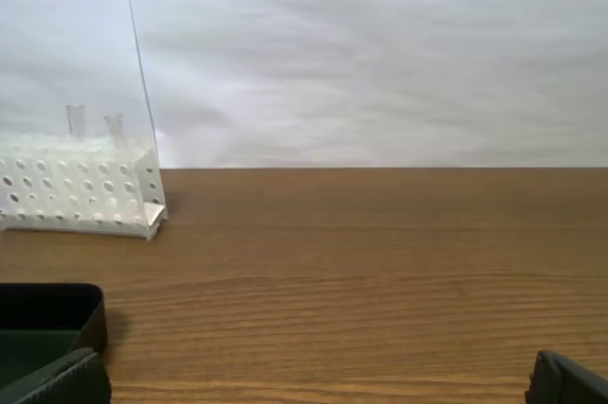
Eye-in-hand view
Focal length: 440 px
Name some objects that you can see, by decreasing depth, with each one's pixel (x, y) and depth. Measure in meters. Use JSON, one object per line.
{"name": "clear test tube", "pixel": [76, 113], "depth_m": 0.578}
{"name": "clear test tube", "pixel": [115, 125], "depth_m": 0.571}

